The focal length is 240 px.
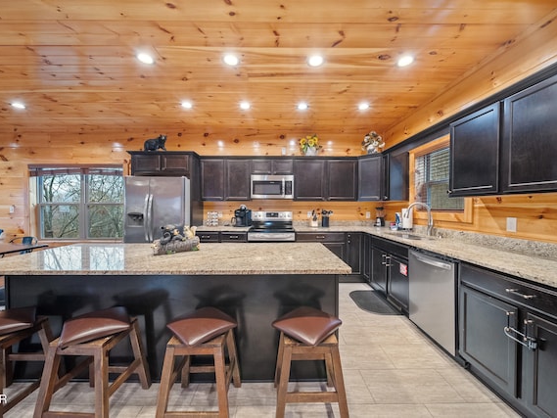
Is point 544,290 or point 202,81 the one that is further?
point 202,81

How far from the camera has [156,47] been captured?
2141 millimetres

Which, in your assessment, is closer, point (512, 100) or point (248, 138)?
point (512, 100)

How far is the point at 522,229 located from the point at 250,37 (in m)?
2.81

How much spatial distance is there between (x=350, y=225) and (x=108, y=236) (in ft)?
15.1

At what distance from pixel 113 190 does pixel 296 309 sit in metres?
4.58

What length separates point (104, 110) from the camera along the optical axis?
3.55 metres

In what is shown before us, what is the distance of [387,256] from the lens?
10.5 ft

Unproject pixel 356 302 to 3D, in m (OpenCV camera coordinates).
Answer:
(1.05, 1.27, 3.28)

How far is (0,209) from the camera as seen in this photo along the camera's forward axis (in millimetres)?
4415

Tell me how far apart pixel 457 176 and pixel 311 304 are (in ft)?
6.15

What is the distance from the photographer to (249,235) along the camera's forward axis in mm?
3881

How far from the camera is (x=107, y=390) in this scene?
4.33ft

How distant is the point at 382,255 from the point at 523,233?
1.50 meters

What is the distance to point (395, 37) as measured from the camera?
2035 mm

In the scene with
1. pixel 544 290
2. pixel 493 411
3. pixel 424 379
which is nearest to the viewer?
pixel 544 290

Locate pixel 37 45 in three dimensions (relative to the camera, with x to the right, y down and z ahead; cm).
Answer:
(-211, -143, 210)

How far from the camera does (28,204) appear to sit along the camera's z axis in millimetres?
4436

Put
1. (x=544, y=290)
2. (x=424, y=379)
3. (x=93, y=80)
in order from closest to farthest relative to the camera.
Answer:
(x=544, y=290) < (x=424, y=379) < (x=93, y=80)

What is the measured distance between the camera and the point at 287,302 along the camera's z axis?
170 centimetres

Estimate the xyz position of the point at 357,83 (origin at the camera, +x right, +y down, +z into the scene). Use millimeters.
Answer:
(910, -1443, 2802)

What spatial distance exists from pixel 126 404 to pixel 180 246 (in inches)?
41.7

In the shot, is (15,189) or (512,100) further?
(15,189)
